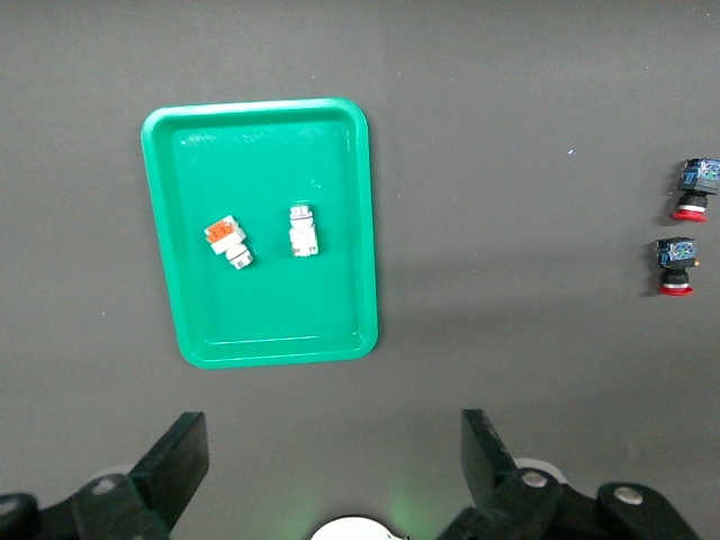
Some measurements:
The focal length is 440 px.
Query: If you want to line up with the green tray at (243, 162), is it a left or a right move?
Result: Left
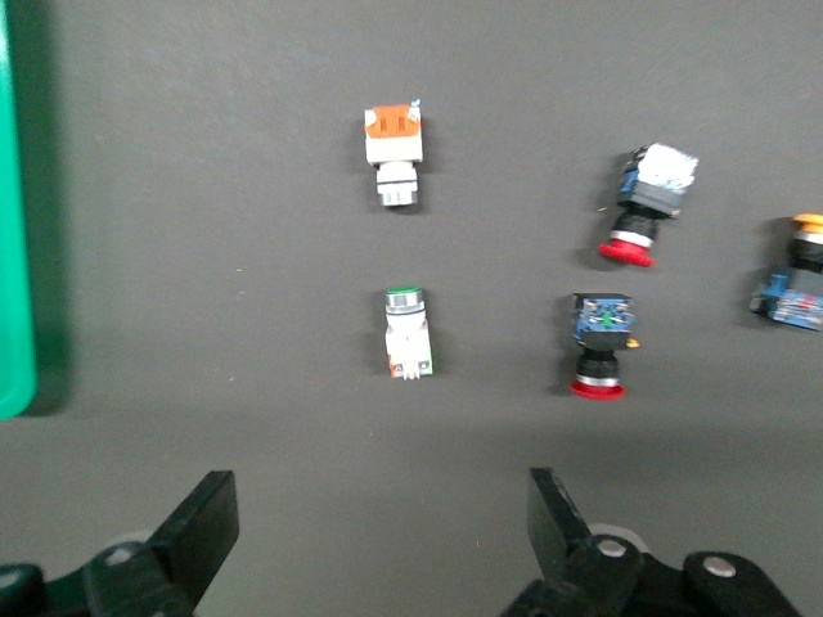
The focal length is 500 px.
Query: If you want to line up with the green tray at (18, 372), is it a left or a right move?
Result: Left
